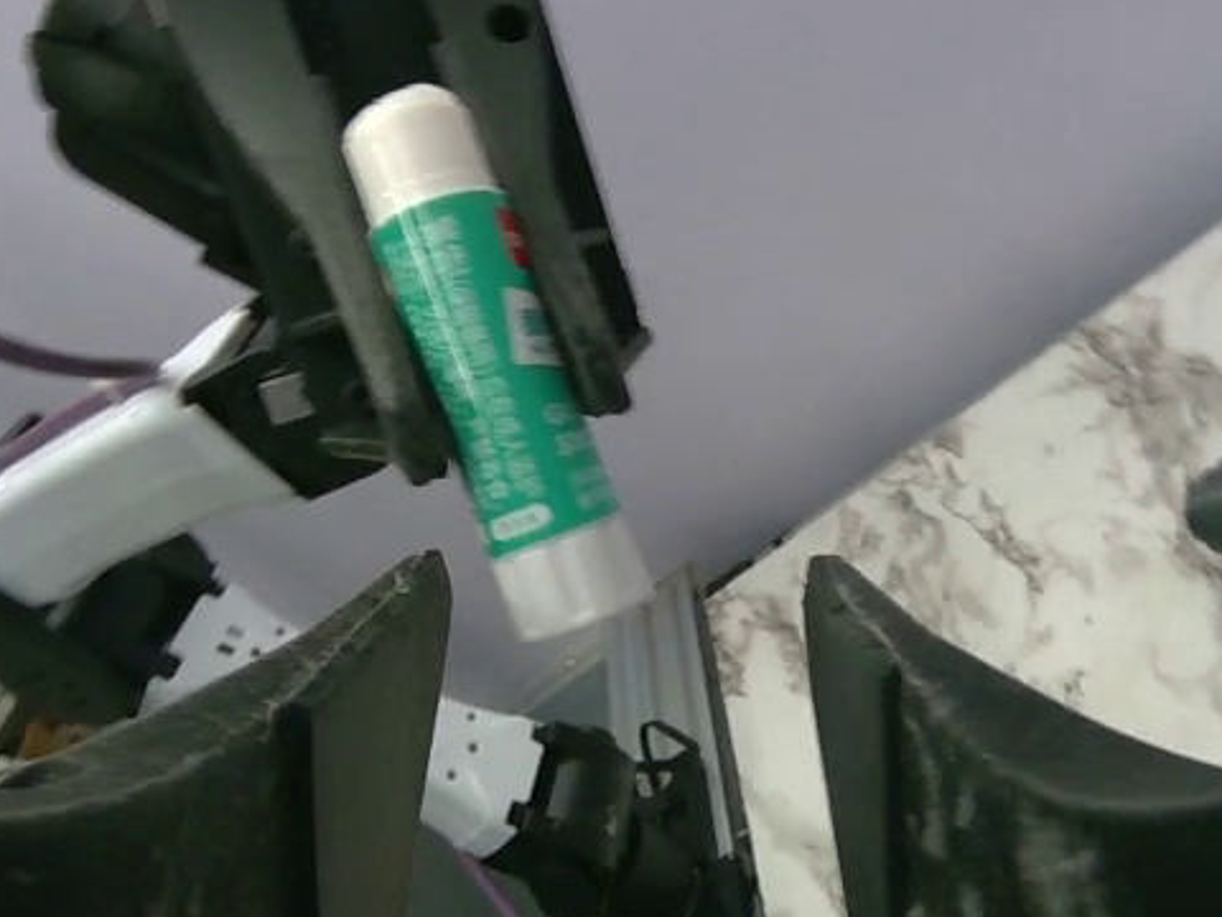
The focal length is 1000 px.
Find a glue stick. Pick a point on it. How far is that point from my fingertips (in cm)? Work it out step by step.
Where the fingertips would meet: at (625, 576), depth ≈ 14.9 cm
Glue stick: at (449, 248), depth ≈ 13.1 cm
Ahead = object depth - fingertip depth = 13.1 - 14.9 = -1.8 cm
Right of the fingertips ≈ -2.2 cm
Down from the fingertips ≈ -4.5 cm
Distance = √(ahead² + right² + down²) = √((-1.8)² + (-2.2)² + (-4.5)²) = 5.3 cm
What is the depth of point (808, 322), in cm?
73.5
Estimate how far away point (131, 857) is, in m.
0.061
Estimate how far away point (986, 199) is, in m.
0.698
